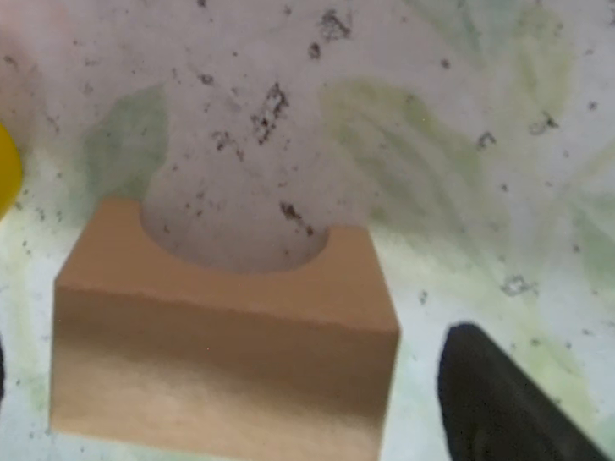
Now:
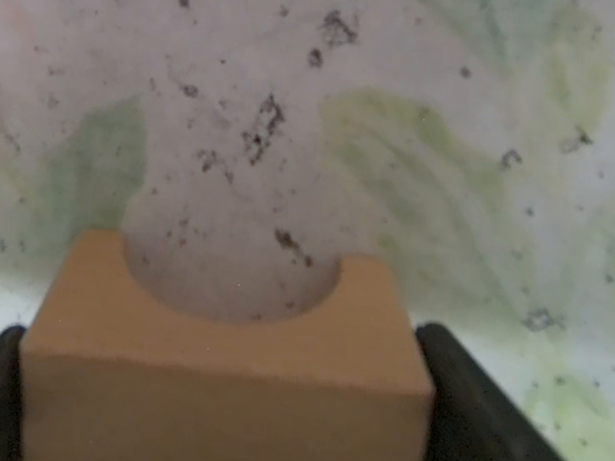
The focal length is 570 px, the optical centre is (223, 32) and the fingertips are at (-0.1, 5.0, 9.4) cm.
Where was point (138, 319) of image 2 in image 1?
[154, 267]
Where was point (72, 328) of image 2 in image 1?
[96, 270]
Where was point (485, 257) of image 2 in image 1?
[466, 228]
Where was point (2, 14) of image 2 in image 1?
[47, 13]
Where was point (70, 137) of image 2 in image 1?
[102, 119]
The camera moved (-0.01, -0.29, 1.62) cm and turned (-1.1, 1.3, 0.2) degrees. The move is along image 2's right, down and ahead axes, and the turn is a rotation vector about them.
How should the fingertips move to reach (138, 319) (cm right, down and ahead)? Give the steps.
In image 1: (154, 267)
Lens distortion: small
With the camera's turn undone = (154, 267) rotated by (1.1, -1.3, -0.2) degrees = (142, 255)
Parallax in y = 255 - 319 = -64 px
Pixels from centre = 255 - 32 = 223 px
Depth = (focal length × move down - pixels from centre × move ahead) / parallax = (570 × (-0.29) - 223 × 1.62) / (-64) = (-165.3 - 361.26) / (-64) = -526.56 / (-64) = 8.2 cm
Right of the camera ≈ -1.2 cm
Down from the camera ≈ 3.9 cm
From the fingertips = (right, down, depth) - fingertips = (-1.2, 3.9, 8.2) - (-0.1, 5.0, 9.4) = (-1.1, -1.1, -1.2) cm
Between the fingers? maybe
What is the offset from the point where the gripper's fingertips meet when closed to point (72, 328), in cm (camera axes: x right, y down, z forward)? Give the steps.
In image 1: (96, 270)
Lens distortion: small
With the camera's turn undone = (96, 270) rotated by (1.1, -1.3, -0.2) degrees = (84, 259)
Parallax in y = 259 - 328 = -69 px
Pixels from centre = 259 - 32 = 227 px
Depth = (focal length × move down - pixels from centre × move ahead) / parallax = (570 × (-0.29) - 227 × 1.62) / (-69) = (-165.3 - 367.74) / (-69) = -533.04 / (-69) = 7.7 cm
Right of the camera ≈ -2.0 cm
Down from the camera ≈ 3.7 cm
From the fingertips = (right, down, depth) - fingertips = (-2.0, 3.7, 7.7) - (-0.1, 5.0, 9.4) = (-1.9, -1.3, -1.7) cm
Between the fingers? no
